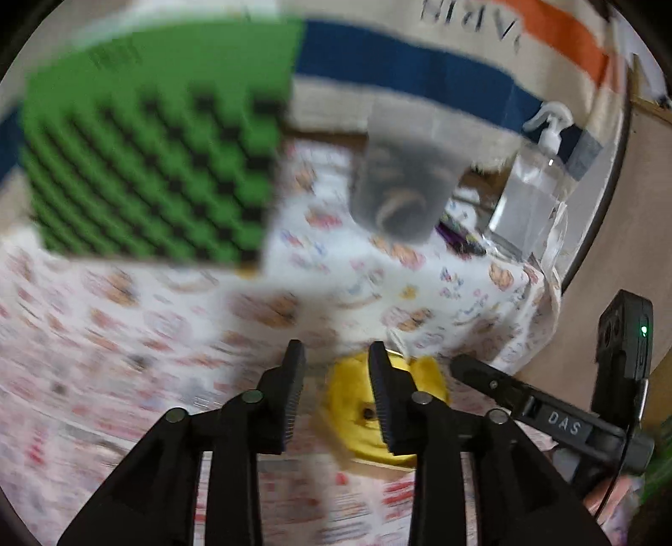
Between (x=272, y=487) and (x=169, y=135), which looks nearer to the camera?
(x=169, y=135)

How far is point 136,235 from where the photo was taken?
0.365ft

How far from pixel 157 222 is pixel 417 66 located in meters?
0.255

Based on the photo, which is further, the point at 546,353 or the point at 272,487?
the point at 546,353

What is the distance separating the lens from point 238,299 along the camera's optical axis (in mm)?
180

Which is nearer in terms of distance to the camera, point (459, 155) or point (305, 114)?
point (459, 155)

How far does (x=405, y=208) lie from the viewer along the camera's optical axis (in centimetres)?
19.2

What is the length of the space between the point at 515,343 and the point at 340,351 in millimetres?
319

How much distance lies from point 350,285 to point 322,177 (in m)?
0.121

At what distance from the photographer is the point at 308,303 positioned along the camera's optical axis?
7.80 inches

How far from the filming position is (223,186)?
4.30 inches

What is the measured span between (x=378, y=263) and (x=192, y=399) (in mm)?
203

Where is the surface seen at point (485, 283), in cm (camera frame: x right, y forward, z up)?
(14.9, 22.7, -0.9)

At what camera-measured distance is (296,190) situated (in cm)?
24.7

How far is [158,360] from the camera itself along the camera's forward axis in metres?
0.204

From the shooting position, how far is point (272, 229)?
0.573ft

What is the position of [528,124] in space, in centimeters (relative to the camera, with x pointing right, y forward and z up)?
(23.9, 21.6, 18.7)

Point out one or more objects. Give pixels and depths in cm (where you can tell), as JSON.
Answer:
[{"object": "box", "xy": [343, 396], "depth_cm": 20.9}, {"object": "clear pump bottle", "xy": [533, 197]}]
